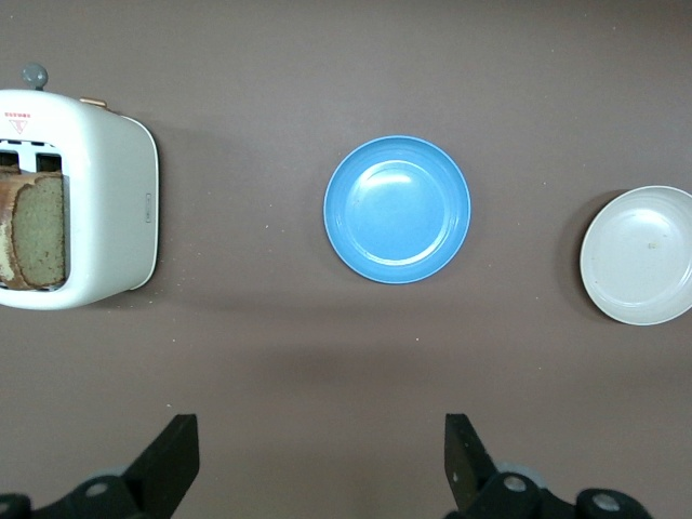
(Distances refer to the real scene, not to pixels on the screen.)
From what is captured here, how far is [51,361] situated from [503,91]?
75.0 cm

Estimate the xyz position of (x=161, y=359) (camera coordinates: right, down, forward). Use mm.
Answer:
(-275, 139, 609)

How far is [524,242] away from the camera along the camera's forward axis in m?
0.601

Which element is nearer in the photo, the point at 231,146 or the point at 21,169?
the point at 21,169

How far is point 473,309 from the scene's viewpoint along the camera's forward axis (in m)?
0.612

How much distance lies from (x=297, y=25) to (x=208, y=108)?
0.163 m

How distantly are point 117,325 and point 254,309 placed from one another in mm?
200

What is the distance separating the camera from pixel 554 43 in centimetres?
56.6

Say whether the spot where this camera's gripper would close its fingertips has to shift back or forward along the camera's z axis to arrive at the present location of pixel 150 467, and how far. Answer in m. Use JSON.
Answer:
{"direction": "back", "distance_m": 0.049}

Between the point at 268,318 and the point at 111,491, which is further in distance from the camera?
the point at 268,318

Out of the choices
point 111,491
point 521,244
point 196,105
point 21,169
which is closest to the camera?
point 111,491

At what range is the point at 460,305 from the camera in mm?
611

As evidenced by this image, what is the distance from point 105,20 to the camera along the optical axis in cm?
54.5

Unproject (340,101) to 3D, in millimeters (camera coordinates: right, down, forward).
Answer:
(-13, -222, 568)

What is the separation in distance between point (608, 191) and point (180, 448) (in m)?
0.647

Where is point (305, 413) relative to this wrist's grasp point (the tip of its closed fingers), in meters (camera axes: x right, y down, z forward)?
(-0.056, 0.162, 0.462)

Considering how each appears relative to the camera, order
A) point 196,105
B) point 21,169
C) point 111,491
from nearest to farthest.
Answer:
1. point 111,491
2. point 21,169
3. point 196,105

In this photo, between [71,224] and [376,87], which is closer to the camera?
[71,224]

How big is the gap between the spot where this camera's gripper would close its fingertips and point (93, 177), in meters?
0.392

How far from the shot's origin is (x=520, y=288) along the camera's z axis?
2.001ft

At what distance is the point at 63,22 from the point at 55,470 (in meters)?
0.638

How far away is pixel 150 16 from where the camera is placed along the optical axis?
0.546 metres

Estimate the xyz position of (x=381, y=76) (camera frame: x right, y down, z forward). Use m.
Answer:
(0.043, -0.255, 0.565)

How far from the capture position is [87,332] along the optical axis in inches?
23.64

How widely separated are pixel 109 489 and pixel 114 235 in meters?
0.420

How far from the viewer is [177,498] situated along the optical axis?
0.432 feet

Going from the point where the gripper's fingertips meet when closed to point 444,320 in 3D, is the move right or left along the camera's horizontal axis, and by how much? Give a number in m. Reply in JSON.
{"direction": "right", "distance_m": 0.150}
